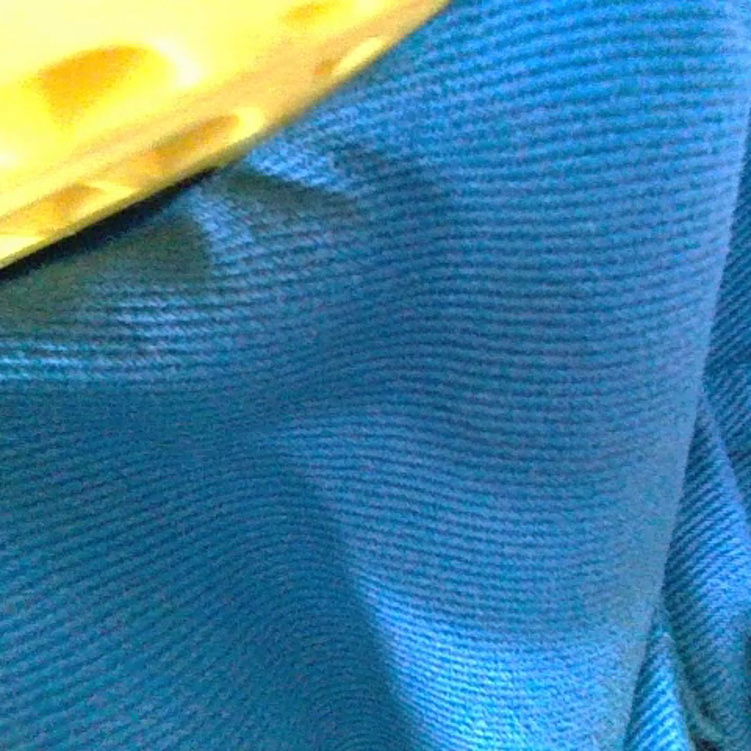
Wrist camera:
Give the fingertip-relative position of the blue fabric near (467, 407), gripper frame. Measure in cm. A rough figure will do. Answer: right by 0cm, up by 4cm, back by 1cm
